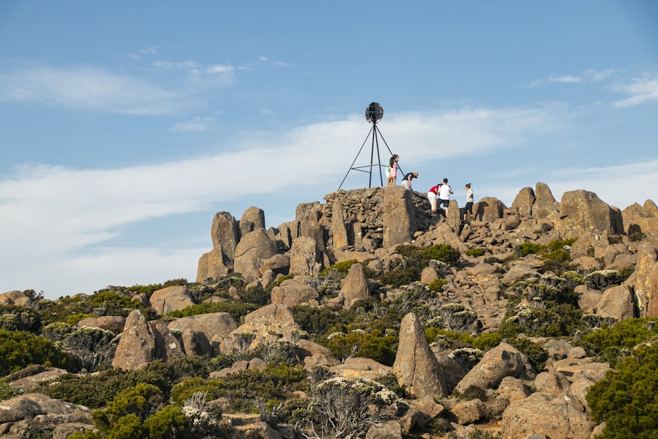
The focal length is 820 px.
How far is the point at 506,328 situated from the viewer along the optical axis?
28.9 metres

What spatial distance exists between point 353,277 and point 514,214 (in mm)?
15657

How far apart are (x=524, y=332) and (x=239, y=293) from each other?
15.4m

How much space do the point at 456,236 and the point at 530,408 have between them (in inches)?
1042

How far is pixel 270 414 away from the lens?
19922 mm

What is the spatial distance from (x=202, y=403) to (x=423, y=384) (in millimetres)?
6081

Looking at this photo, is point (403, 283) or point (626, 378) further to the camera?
point (403, 283)

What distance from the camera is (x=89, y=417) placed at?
19.5 metres

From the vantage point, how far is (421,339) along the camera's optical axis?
22.4 metres

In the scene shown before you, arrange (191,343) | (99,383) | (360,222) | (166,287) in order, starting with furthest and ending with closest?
(360,222), (166,287), (191,343), (99,383)

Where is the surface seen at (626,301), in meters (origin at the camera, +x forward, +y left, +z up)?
(29.47, -10.75, -2.95)

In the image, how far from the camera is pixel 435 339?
27.2 m

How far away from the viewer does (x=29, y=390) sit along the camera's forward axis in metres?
21.7

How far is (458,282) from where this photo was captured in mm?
38312

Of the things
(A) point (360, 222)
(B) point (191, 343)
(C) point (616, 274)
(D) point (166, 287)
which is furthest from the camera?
(A) point (360, 222)

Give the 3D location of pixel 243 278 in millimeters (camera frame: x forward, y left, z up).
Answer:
(42469, 4435, -3082)

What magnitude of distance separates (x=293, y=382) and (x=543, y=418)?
7179mm

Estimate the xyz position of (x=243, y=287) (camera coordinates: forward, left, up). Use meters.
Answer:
(40.44, 4.26, -3.39)

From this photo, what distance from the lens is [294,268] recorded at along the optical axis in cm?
4338

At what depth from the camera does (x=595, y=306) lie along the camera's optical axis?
105ft

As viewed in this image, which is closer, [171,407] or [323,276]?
[171,407]

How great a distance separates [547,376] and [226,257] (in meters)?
28.8
